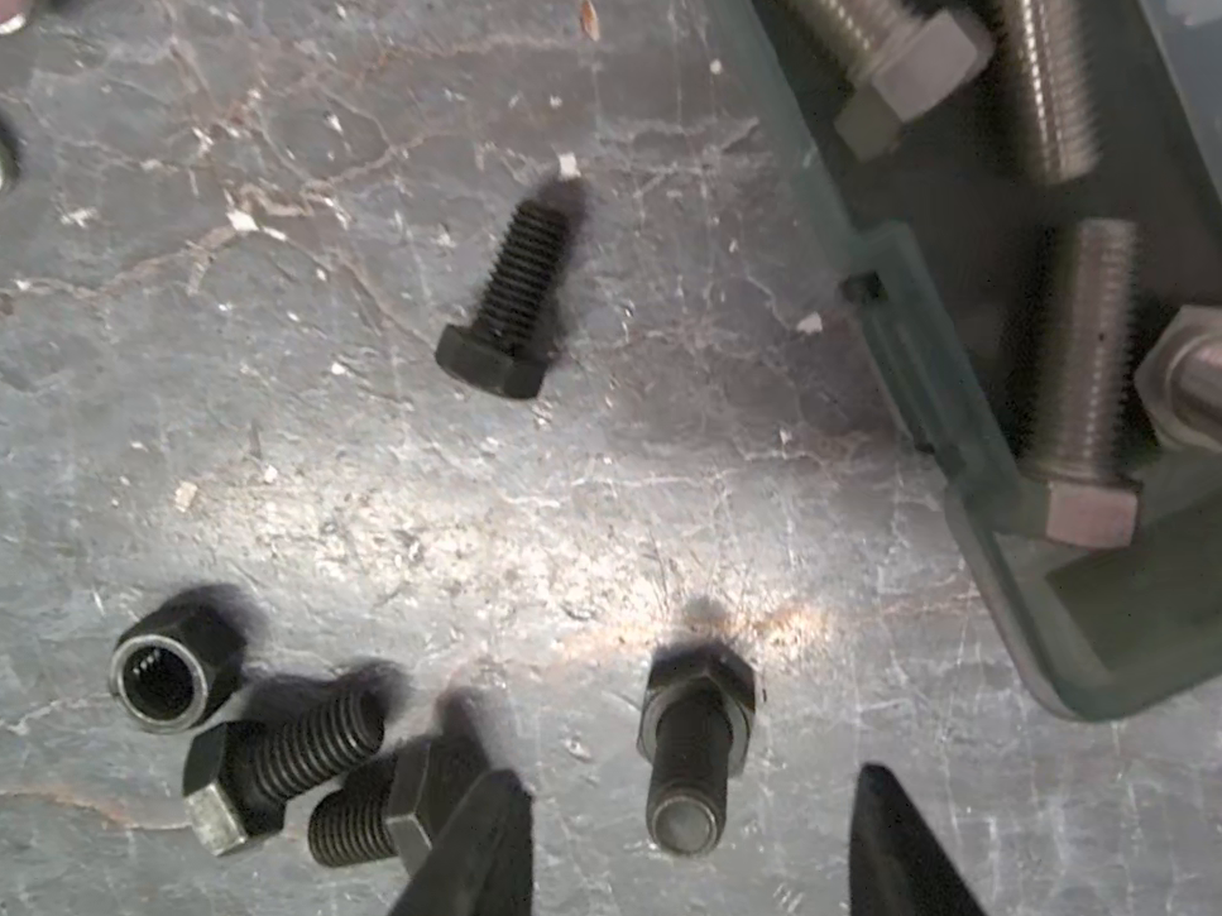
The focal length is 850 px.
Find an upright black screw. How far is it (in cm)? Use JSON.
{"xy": [689, 735], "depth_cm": 15.3}
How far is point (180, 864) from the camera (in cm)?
18.7
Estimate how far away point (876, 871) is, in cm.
8.0
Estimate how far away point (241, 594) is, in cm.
17.6
